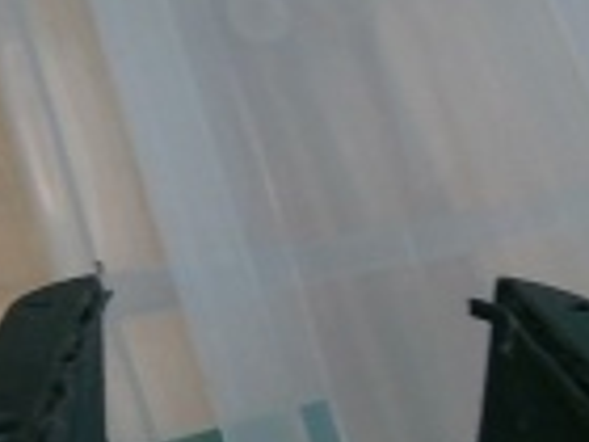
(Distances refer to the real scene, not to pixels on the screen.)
1. Let me check the distance from point (544, 431) to point (39, 389).
2 inches
2. Along the viewing direction, how far away is point (544, 431)?
3 inches
3. Less than 1 inch between the lens and point (56, 380)?
No
4. Please report the distance between the lens and point (94, 322).
4 inches
5. What's the range from the camera to point (39, 389)?
3 inches
